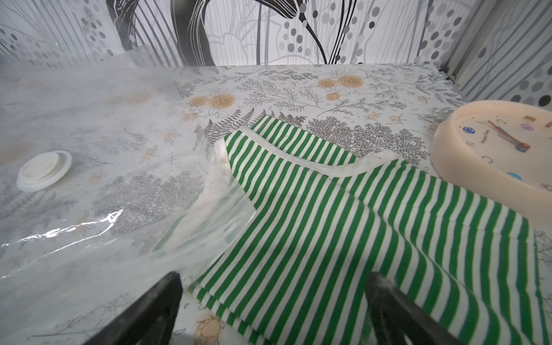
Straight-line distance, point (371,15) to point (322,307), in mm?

I'd say 453 mm.

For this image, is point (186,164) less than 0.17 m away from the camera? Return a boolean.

false

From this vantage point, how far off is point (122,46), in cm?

The depth is 42.8 cm.

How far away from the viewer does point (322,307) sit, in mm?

Around 136 mm.

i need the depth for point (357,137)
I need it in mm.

That's 253 mm.

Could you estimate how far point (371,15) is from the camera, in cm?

It's roughly 36.2 cm from the lens.

